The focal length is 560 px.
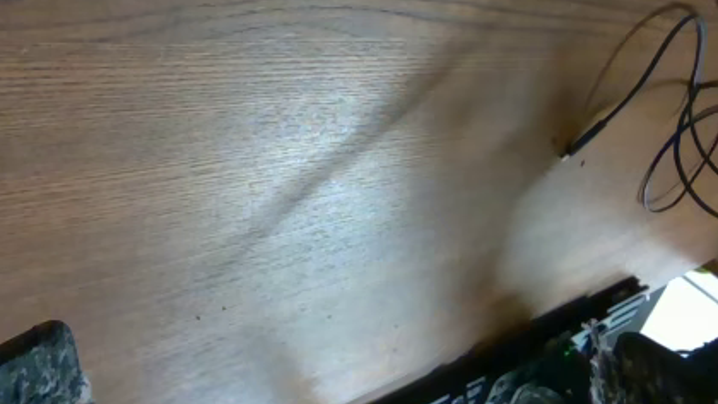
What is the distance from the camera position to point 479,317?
1.634ft

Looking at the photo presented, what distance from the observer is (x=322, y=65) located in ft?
0.820

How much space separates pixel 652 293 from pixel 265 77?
73.7 centimetres

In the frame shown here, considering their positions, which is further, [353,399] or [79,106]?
[353,399]

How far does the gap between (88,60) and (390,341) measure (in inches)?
12.10

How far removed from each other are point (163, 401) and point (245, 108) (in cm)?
18.0

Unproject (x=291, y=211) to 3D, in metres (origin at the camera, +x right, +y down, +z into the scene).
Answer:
(-0.035, 0.004, 0.290)

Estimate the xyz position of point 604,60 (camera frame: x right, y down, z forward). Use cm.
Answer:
(17.3, -10.0, 38.7)

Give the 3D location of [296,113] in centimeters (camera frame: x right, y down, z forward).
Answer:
(-2.9, -4.1, 25.7)

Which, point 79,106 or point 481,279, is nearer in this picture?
point 79,106

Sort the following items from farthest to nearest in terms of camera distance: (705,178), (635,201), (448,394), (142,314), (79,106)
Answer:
(705,178)
(635,201)
(448,394)
(142,314)
(79,106)

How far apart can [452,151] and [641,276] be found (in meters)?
0.501

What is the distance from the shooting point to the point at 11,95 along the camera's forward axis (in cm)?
18.2

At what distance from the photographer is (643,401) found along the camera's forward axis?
9.0cm

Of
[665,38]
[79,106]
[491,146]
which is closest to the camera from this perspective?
[79,106]

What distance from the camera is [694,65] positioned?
0.475 m

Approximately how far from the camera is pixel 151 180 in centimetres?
23.2

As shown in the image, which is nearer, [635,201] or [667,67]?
[667,67]

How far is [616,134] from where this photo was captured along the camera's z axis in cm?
46.0

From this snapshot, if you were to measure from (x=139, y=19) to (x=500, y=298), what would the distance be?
0.400 metres

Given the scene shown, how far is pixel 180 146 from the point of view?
0.231 meters

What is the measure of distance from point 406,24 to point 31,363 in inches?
8.82

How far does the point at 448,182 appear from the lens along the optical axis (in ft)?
1.175
